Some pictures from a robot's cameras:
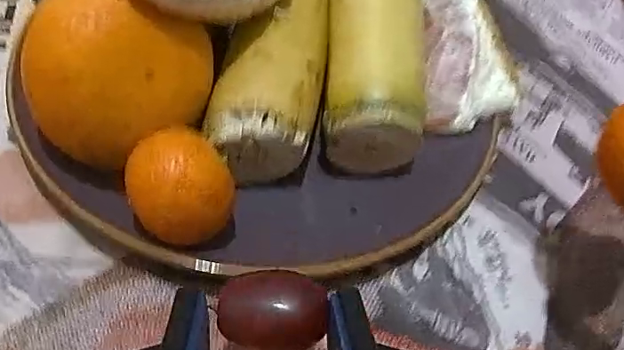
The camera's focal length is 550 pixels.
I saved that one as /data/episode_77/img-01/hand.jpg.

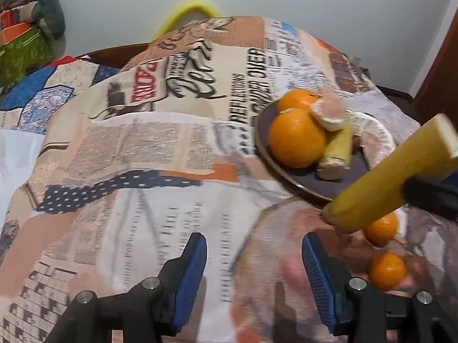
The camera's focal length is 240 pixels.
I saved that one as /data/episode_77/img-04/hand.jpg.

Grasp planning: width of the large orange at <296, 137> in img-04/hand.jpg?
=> Approximately 2.2 inches.
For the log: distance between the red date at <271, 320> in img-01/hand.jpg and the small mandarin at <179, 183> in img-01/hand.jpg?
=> Approximately 1.9 inches.
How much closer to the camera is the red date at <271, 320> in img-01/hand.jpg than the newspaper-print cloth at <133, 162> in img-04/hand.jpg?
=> 4.0 inches.
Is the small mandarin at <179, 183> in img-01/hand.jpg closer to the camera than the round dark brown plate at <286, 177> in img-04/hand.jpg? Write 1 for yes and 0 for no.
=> 1
